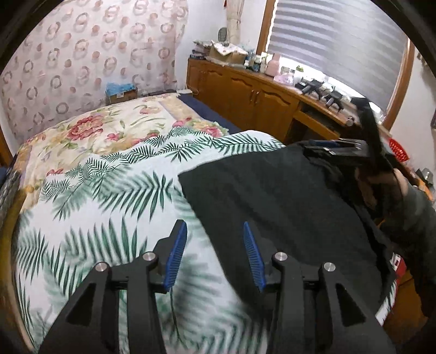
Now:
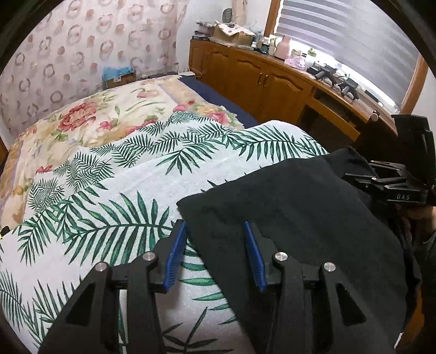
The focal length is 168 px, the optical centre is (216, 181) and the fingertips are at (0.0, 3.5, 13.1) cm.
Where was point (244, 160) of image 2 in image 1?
[222, 154]
